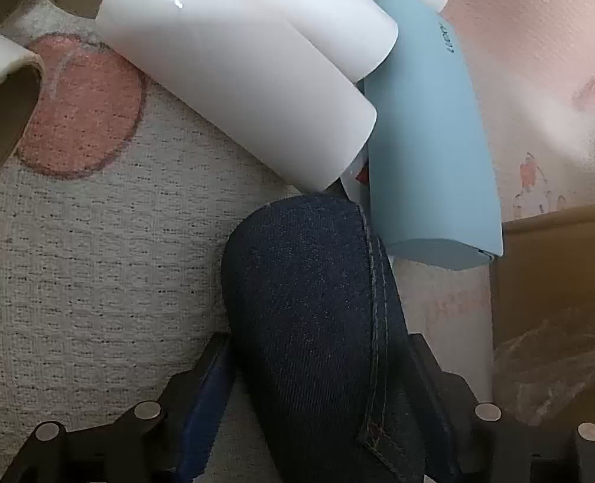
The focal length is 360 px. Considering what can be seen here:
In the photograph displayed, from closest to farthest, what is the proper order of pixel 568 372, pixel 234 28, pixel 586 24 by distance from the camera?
pixel 234 28, pixel 568 372, pixel 586 24

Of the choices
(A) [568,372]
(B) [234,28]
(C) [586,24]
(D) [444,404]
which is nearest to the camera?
(D) [444,404]

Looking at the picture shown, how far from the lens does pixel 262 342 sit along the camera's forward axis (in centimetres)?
10.9

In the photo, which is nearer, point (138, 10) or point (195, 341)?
point (138, 10)

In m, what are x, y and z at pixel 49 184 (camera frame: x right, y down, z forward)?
(-0.082, -0.019, 0.099)

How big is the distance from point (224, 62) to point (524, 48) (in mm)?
404

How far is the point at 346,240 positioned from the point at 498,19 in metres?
0.35

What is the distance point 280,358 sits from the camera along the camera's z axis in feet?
0.35

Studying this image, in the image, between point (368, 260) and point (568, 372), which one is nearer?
point (368, 260)

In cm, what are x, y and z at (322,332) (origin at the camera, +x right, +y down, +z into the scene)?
(0.8, 2.8, 11.1)

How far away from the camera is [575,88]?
0.40 m

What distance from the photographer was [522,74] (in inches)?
13.56

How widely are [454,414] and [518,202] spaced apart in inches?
11.15

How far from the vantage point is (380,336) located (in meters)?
0.12

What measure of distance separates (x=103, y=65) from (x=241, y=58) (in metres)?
0.06

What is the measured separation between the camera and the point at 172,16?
0.10 meters

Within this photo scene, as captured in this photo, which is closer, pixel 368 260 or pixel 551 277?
pixel 368 260

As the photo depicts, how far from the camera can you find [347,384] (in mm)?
109

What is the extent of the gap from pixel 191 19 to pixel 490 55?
0.33m

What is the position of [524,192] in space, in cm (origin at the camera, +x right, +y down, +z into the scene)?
(21.7, -4.9, 30.0)

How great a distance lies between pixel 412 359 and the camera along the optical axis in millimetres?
102

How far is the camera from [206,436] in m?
0.08

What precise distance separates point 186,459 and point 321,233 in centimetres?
8.0
